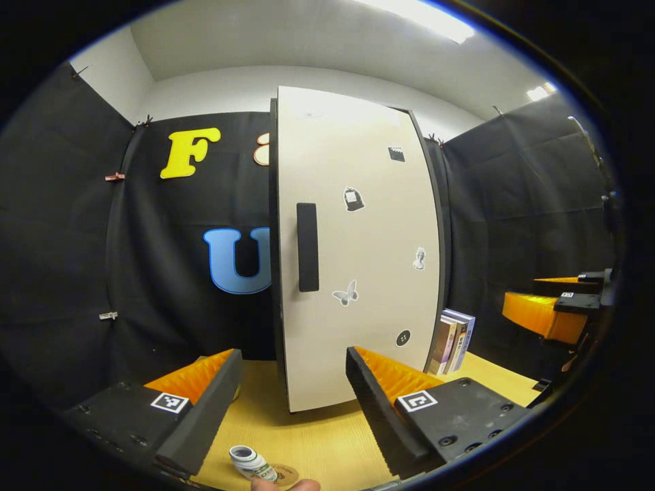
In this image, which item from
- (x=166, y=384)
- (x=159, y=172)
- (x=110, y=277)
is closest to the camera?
(x=166, y=384)

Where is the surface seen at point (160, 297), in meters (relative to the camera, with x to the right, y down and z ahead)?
(-0.710, 0.260, 0.715)

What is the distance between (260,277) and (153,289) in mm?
501

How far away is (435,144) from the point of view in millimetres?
1170

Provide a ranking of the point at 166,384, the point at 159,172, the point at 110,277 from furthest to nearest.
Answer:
the point at 159,172
the point at 110,277
the point at 166,384

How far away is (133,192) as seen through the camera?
69.7 centimetres

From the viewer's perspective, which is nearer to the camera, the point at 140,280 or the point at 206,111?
the point at 140,280

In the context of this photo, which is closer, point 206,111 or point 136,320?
point 136,320

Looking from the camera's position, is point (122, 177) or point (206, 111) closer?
point (122, 177)

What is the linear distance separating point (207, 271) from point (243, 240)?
0.697 feet

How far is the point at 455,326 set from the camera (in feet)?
1.87

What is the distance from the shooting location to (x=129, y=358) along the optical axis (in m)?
0.57

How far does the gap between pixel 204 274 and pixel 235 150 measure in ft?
2.17

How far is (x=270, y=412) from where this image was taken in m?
0.45

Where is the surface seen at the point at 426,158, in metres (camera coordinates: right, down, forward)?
(0.251, -0.238, 0.458)

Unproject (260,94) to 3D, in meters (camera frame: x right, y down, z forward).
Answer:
(-0.342, -1.008, 0.938)

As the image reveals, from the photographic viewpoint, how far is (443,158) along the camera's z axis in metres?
1.18

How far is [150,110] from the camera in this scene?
762mm

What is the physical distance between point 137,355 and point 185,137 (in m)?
1.27

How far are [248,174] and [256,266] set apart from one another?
46.6 cm

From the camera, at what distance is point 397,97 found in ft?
3.08

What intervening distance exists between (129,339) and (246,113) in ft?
4.71

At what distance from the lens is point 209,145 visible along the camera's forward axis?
0.83 meters
